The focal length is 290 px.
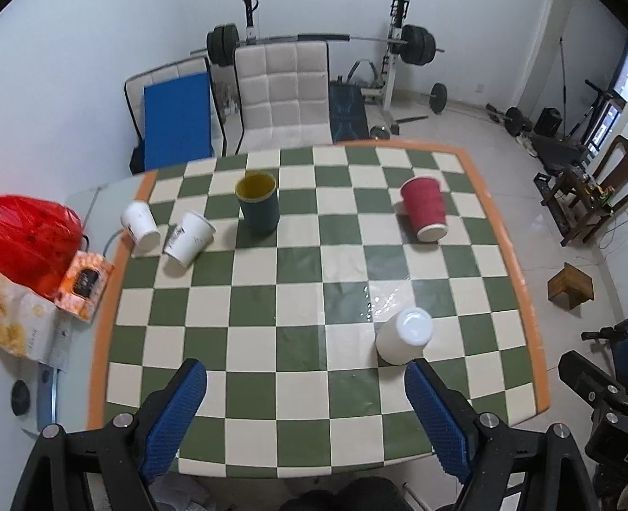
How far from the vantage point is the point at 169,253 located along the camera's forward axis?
1.477ft

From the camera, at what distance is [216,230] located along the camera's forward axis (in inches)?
21.15

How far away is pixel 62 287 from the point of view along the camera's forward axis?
410mm

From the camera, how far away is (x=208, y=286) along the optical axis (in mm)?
474

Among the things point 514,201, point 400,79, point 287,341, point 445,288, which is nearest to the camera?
point 287,341

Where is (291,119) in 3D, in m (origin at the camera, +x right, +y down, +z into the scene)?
(-0.099, -0.622, 1.190)

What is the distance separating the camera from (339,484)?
0.768 metres

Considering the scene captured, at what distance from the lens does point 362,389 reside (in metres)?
0.387

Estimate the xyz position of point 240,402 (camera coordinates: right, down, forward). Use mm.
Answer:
(-110, 217, 372)

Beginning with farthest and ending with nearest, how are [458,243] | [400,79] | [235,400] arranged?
[400,79] > [458,243] > [235,400]

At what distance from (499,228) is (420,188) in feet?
0.771

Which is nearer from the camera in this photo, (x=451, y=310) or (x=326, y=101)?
(x=451, y=310)

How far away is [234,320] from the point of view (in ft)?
1.451

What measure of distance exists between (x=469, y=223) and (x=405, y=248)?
0.599ft

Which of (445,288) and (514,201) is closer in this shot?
(445,288)

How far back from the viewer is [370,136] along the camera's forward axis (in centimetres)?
175.6

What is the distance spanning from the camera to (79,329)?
419 mm

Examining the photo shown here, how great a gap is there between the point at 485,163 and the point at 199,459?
7.688ft

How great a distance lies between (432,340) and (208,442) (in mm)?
390

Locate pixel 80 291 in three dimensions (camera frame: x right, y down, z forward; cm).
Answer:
(-44.7, 5.8, 40.6)

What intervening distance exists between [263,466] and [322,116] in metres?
1.276

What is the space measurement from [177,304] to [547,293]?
71.21 inches

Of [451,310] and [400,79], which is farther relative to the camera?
[400,79]
